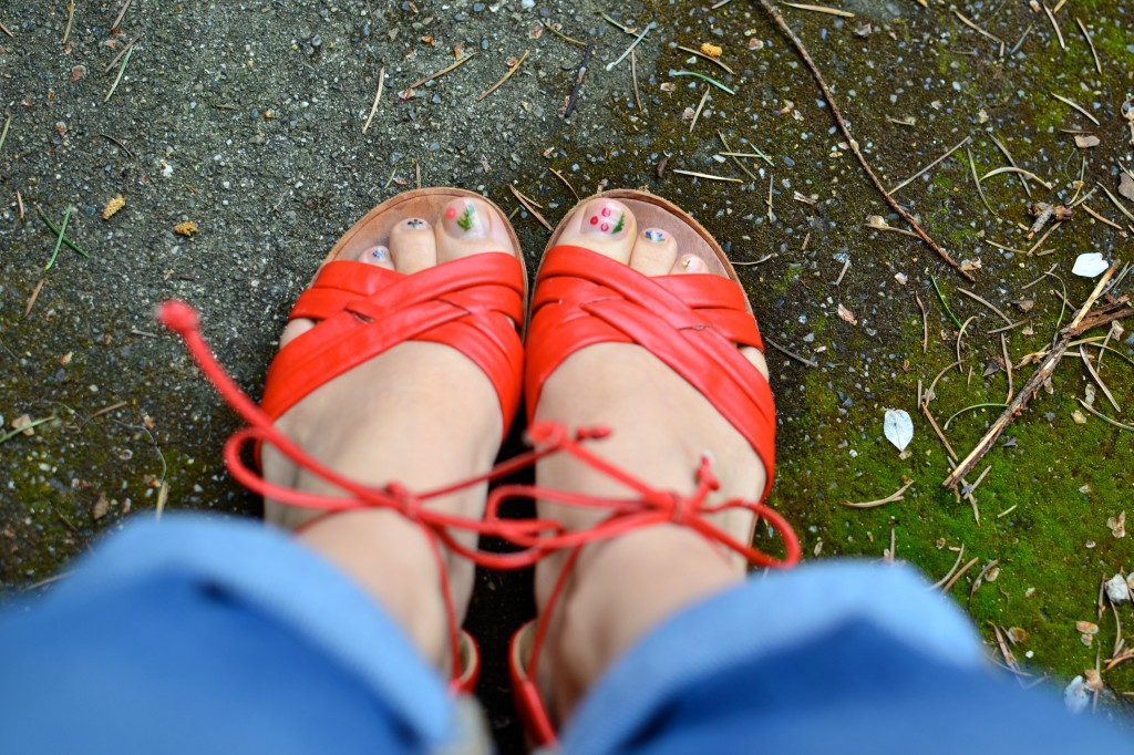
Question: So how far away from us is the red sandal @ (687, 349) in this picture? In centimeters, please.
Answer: 39.4 cm

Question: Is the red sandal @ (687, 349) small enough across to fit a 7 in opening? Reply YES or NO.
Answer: YES

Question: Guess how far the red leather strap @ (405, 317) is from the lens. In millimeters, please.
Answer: 387 mm

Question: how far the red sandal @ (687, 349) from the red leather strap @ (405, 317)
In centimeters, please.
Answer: 10.5 cm

